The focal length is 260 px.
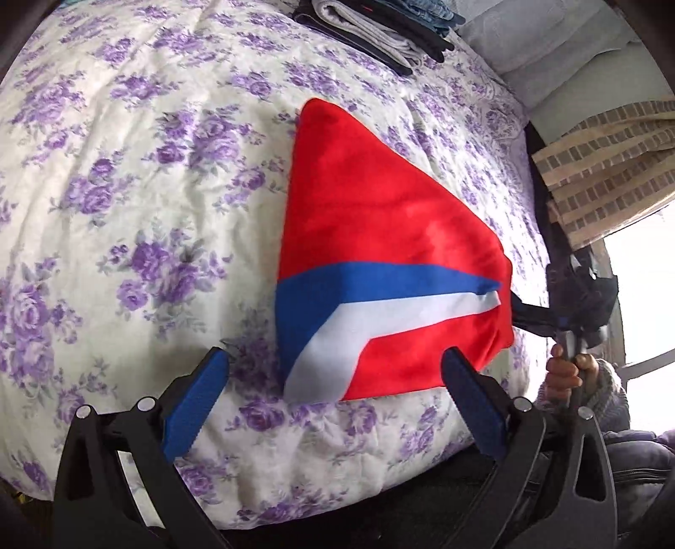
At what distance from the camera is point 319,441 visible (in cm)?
11.9

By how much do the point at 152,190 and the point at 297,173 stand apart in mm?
90

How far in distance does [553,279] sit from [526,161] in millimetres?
566

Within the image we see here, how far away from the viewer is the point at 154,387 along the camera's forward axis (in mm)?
90

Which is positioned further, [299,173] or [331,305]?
[299,173]

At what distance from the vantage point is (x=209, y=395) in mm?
84

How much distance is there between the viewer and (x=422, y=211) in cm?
17.0

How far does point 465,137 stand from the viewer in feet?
1.38

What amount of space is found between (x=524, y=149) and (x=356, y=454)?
0.89 meters

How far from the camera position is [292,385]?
0.373 ft

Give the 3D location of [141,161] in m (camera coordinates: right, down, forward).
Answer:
(-0.118, -0.071, 0.114)

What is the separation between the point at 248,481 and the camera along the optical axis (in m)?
0.10

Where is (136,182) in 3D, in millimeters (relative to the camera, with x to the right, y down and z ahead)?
(-115, -55, 111)

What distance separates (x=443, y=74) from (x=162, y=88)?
67.1 centimetres

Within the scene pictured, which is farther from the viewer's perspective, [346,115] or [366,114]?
[366,114]

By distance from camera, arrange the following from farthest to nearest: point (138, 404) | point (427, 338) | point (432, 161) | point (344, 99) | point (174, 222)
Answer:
point (432, 161), point (344, 99), point (427, 338), point (174, 222), point (138, 404)

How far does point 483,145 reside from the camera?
0.51 m

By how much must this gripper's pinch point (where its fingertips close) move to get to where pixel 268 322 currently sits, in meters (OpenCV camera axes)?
(-0.034, -0.011, 0.001)

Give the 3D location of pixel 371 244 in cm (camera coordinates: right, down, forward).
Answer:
(2.1, -1.8, 14.3)

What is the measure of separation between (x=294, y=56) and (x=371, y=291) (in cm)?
28.5

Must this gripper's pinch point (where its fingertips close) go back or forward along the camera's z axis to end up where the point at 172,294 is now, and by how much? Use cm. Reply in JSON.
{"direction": "back", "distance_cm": 2.2}

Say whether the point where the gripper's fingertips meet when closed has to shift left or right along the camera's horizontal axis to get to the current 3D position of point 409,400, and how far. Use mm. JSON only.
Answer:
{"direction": "right", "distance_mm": 50}

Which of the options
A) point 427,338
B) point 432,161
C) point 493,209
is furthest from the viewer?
point 493,209

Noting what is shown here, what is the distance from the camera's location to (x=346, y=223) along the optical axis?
14.2 centimetres

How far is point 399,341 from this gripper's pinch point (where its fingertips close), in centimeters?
3.7

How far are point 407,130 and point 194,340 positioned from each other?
0.32 meters
